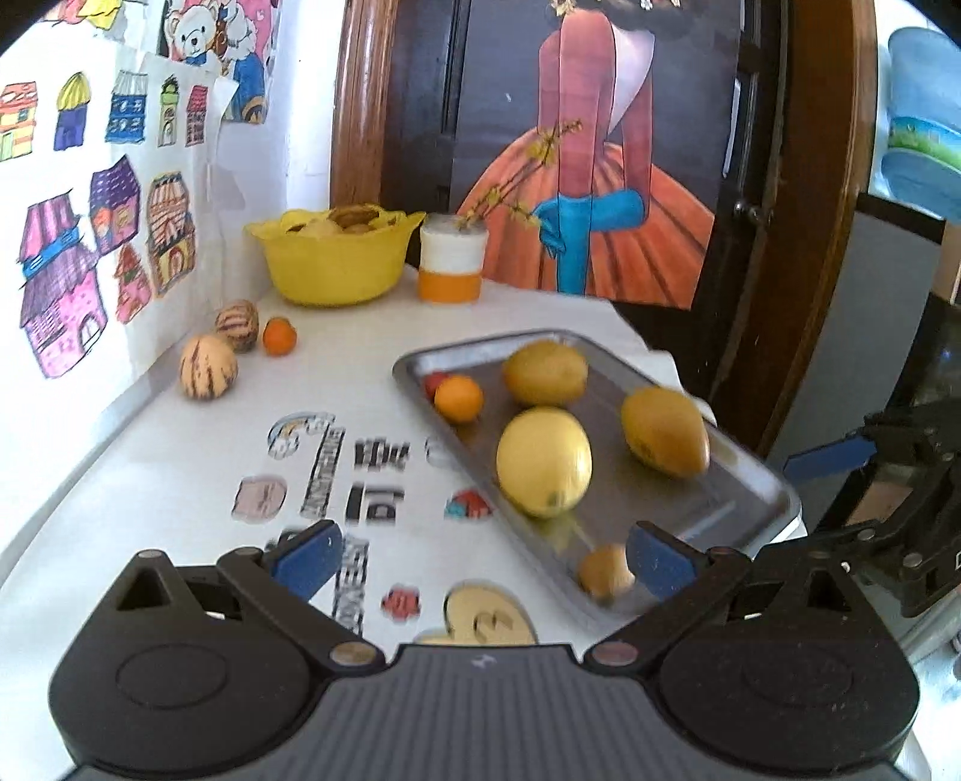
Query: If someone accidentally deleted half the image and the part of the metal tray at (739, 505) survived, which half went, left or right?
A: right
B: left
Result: B
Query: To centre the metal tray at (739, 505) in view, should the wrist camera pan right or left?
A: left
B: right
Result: B
